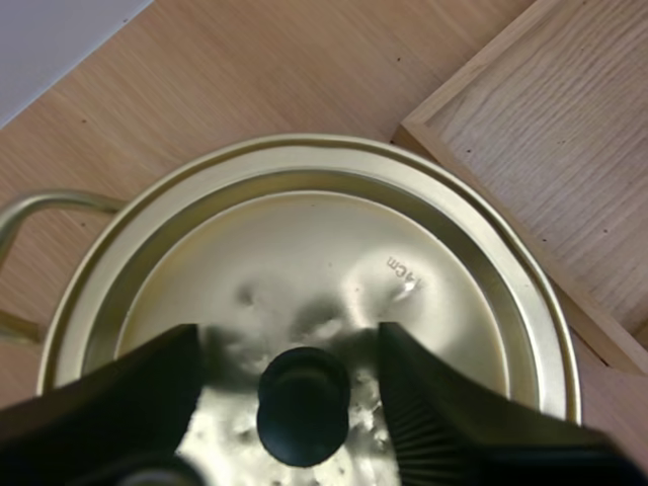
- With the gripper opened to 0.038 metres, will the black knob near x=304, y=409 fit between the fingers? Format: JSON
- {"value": true}
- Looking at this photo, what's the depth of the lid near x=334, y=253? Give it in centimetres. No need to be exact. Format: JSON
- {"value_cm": 13}
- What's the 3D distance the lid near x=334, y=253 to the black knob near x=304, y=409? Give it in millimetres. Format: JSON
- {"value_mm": 51}
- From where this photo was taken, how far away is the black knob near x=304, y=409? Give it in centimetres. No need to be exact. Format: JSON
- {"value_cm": 10}
